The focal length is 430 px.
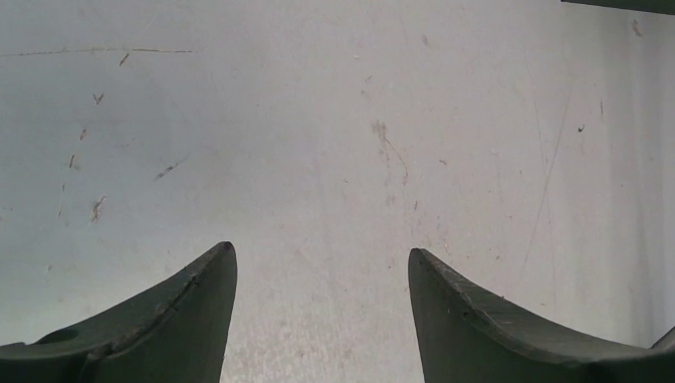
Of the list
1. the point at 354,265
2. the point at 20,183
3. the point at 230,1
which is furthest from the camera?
the point at 354,265

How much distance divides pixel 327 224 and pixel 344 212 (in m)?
0.012

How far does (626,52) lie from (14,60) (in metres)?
0.515

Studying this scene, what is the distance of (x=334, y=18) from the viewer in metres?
0.236

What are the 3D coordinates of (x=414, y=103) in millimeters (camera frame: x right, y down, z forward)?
(47, -54, 270)

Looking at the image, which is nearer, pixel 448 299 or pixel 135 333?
pixel 135 333

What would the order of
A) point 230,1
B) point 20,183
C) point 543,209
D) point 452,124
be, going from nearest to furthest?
point 20,183
point 230,1
point 452,124
point 543,209

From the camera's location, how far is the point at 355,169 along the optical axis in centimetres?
24.2

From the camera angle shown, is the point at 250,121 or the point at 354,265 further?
the point at 354,265

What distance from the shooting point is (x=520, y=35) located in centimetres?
33.9

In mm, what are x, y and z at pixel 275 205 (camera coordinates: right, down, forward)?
(-30, 7, 212)

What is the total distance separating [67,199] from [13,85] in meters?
0.044

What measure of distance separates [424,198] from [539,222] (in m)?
0.136

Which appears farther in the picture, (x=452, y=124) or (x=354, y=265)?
(x=452, y=124)

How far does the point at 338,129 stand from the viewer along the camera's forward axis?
23.5 cm

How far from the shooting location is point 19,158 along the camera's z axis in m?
0.152

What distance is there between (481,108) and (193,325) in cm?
26.4

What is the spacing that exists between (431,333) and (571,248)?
1.049ft

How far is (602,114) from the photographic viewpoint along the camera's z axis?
1.367 feet

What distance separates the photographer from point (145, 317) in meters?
0.084

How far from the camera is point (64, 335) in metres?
0.073

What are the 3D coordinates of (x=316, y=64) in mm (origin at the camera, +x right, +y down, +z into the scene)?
(-11, -66, 228)

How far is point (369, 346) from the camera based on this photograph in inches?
9.66
